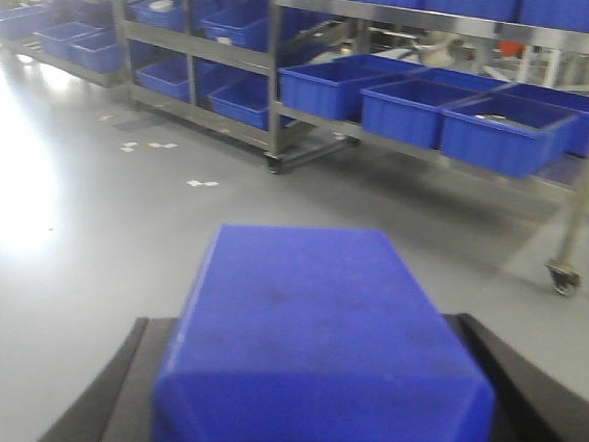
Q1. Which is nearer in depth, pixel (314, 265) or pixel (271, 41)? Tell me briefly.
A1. Pixel (314, 265).

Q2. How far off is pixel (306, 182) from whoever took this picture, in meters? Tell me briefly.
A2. 2.6 meters, roughly.

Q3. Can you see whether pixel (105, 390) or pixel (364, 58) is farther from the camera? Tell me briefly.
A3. Pixel (364, 58), I'd say.

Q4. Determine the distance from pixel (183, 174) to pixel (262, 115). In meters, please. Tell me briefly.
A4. Just about 0.5 meters.

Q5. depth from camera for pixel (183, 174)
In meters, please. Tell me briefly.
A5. About 2.6 meters from the camera.

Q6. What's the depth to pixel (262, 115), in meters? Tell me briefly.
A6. About 2.7 meters from the camera.

